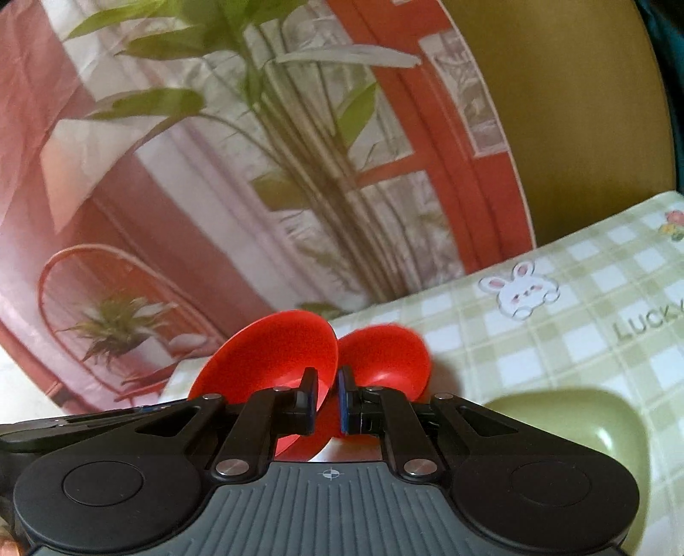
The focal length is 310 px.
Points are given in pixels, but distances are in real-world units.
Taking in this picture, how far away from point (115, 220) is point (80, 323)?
302 mm

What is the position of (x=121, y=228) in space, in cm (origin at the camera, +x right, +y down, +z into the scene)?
(-30.2, -10.7, 39.6)

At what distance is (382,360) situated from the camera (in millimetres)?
295

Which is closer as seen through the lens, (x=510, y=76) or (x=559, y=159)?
(x=510, y=76)

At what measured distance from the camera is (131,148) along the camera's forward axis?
0.321m

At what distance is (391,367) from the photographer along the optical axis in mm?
291

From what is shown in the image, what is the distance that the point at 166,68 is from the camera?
0.262m

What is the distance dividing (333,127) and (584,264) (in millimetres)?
321

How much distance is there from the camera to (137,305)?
50.2 cm

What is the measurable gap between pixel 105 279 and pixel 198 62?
0.387m

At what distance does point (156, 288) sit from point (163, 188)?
185mm

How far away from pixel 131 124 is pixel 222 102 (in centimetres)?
12.8

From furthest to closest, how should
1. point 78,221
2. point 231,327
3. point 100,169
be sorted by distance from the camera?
point 231,327 → point 78,221 → point 100,169

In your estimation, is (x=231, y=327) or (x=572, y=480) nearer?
(x=572, y=480)

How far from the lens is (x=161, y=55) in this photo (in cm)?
25.1

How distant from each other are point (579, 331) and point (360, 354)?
0.214 m

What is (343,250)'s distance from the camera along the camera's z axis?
420mm

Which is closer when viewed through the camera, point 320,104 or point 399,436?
point 399,436

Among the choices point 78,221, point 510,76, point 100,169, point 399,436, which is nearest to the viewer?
point 399,436

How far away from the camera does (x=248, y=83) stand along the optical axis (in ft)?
0.922

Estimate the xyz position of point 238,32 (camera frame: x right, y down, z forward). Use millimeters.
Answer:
(-92, -285, 242)

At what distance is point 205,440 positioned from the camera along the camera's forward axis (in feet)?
0.225

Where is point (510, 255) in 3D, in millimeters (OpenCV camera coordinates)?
(248, -60, 374)
